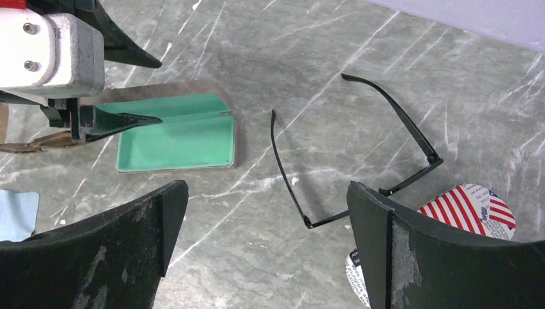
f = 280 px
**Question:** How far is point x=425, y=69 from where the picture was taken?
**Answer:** 32.7 cm, roughly.

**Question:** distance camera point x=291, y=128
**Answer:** Depth: 34.1 cm.

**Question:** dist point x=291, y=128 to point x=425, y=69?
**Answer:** Looks like 17.2 cm.

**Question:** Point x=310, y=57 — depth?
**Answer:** Its depth is about 36.1 cm.

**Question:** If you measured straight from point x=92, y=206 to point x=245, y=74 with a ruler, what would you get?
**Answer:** Around 26.9 cm, point to point.

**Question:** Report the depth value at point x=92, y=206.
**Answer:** The depth is 36.7 cm.

